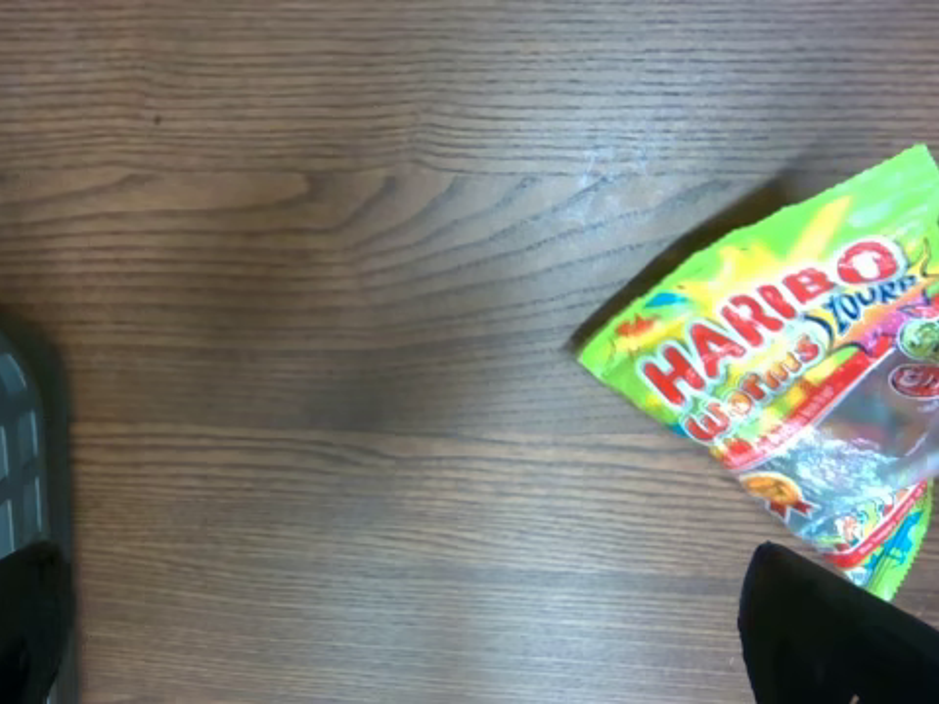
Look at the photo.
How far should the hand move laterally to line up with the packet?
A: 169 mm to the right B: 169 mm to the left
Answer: A
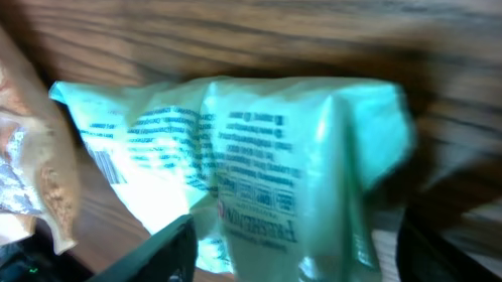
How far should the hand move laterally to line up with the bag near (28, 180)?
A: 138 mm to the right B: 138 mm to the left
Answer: B
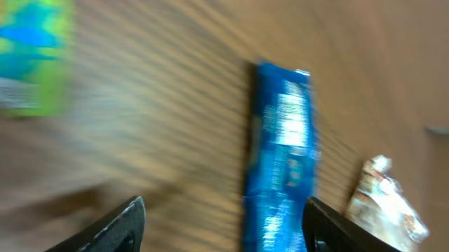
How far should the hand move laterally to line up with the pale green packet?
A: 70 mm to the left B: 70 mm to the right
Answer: A
